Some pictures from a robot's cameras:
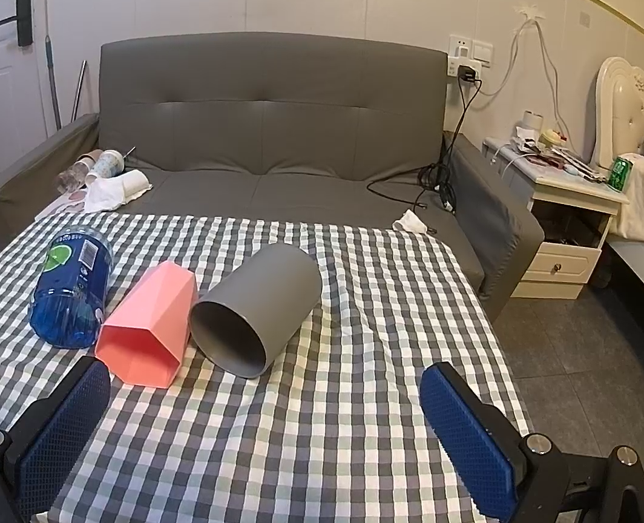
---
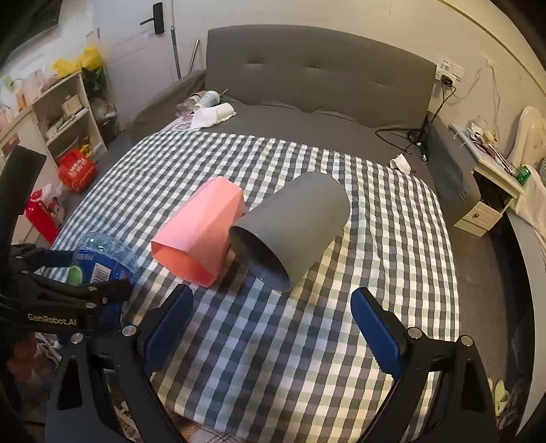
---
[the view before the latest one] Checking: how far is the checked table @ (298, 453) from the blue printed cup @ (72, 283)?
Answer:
around 8.3 inches
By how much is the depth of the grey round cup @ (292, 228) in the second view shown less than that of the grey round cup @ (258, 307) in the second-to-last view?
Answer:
3.9 inches
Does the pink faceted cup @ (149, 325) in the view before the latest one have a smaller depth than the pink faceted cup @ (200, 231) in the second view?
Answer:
no
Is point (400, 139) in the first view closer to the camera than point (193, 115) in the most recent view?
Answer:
no
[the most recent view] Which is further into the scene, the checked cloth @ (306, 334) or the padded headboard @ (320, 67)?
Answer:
the padded headboard
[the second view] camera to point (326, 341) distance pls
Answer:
around 6.2 inches
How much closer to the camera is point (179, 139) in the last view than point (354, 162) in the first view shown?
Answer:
31.1 inches
